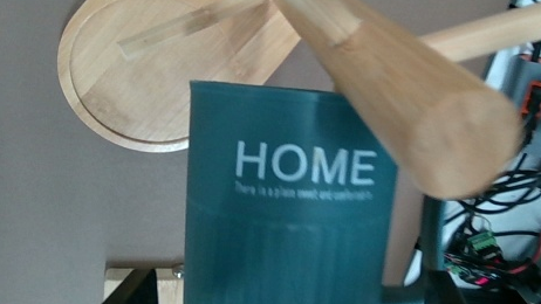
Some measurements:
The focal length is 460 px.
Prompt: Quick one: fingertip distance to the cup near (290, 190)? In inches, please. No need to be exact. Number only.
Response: 2

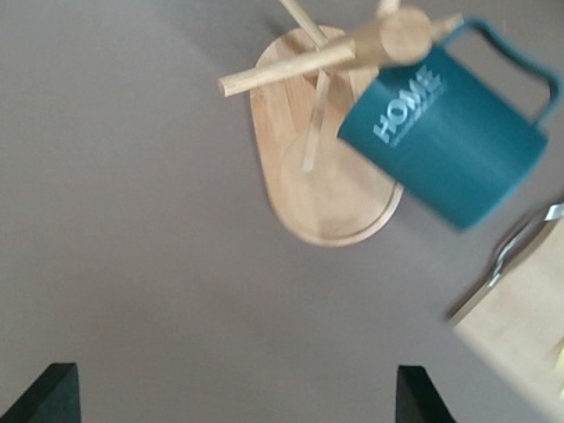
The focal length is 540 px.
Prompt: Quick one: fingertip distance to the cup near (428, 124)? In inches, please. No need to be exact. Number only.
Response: 7

